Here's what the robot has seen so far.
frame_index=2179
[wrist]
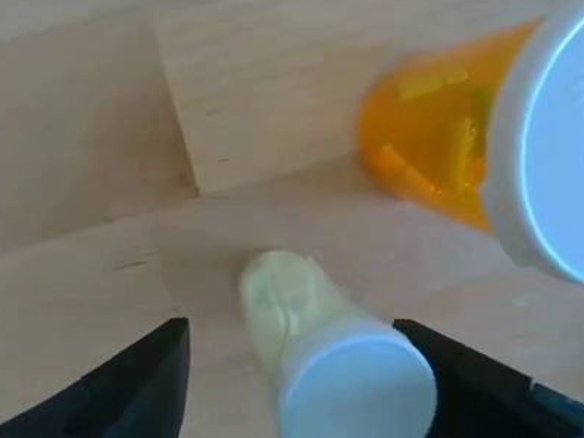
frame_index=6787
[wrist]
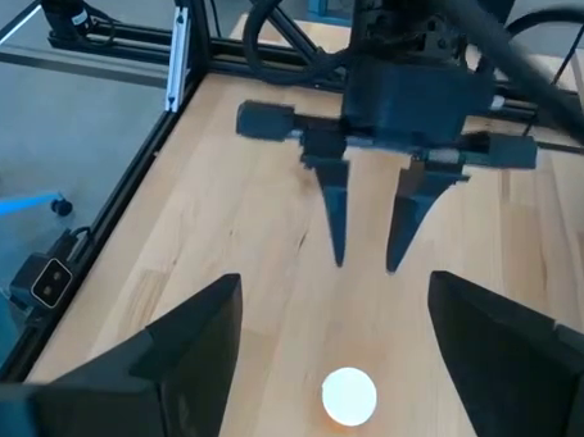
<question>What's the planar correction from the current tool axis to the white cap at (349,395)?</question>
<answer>Right 2.9 cm, then down 20.5 cm.</answer>
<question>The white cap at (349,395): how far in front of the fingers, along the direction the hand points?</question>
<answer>17.9 cm.</answer>
